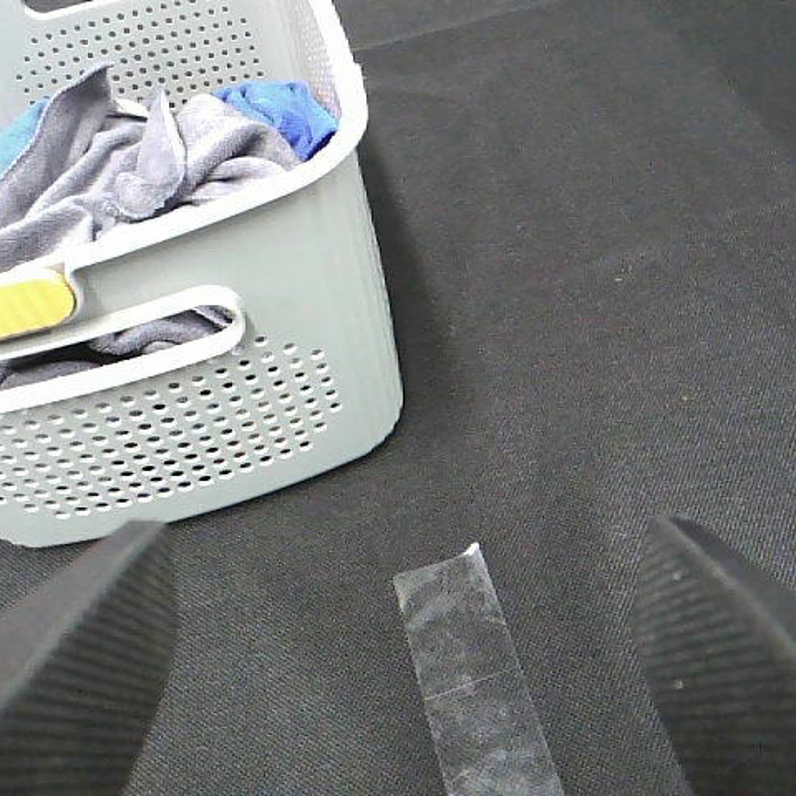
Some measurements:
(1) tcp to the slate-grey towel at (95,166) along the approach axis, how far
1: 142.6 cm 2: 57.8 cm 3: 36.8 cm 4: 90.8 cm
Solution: 3
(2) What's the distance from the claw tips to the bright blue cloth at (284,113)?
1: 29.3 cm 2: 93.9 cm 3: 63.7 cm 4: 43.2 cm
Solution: 4
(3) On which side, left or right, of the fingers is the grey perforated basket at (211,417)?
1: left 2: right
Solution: 1
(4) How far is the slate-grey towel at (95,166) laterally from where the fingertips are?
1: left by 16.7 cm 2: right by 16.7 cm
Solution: 1
